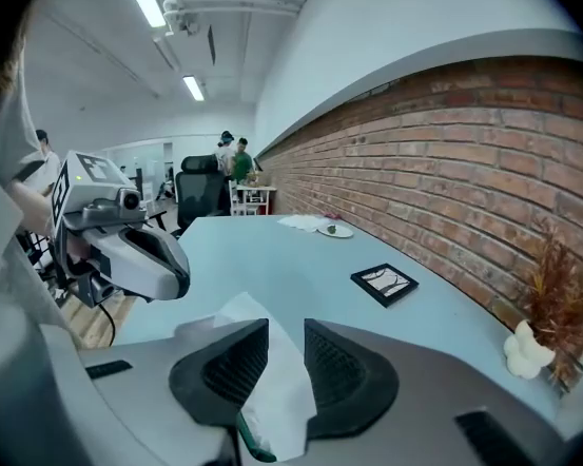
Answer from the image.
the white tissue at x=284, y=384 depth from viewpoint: 14.3cm
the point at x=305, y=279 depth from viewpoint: 36.3cm
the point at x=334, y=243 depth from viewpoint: 57.8cm
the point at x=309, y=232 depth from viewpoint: 66.5cm
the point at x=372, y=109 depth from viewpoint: 61.1cm
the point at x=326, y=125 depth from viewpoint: 100.7cm
